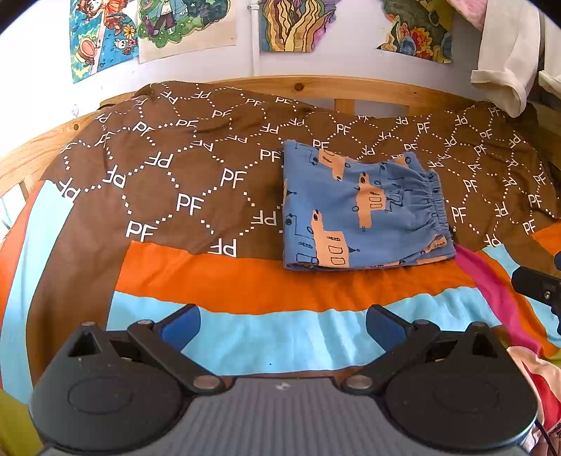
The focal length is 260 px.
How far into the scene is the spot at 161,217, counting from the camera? about 10.7 in
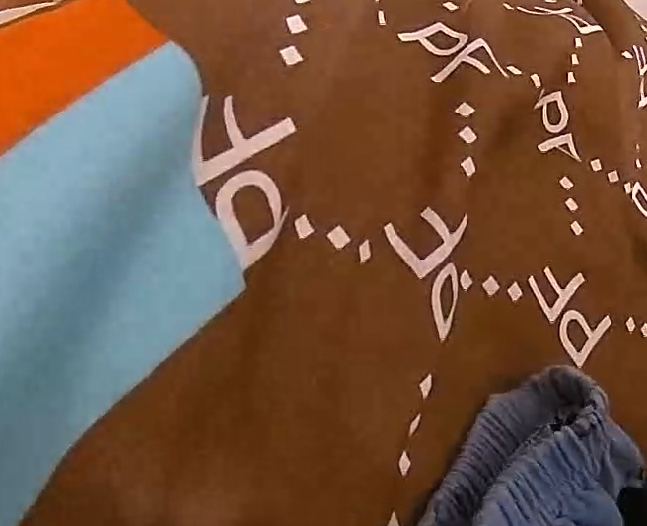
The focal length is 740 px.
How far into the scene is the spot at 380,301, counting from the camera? about 6.4 in
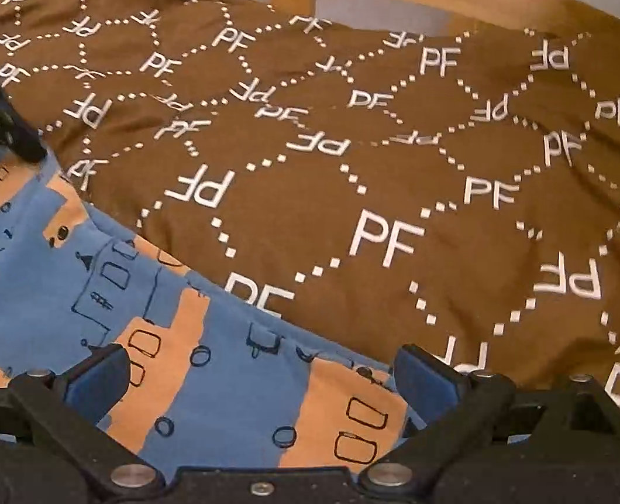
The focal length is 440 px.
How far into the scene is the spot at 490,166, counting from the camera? about 9.6 in
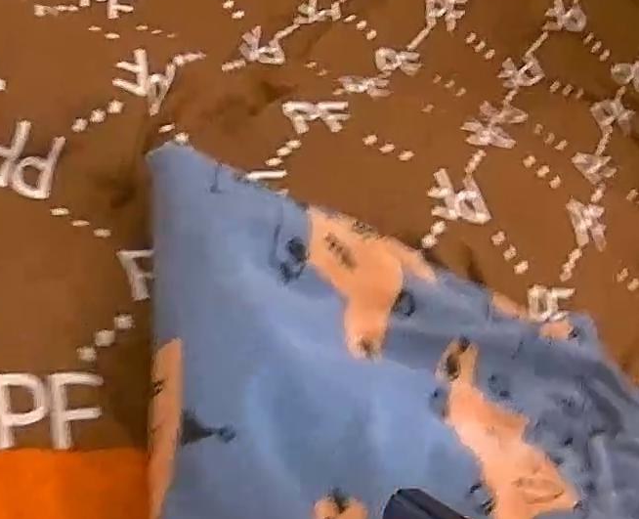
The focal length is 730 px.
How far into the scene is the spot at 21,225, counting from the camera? about 9.1 in
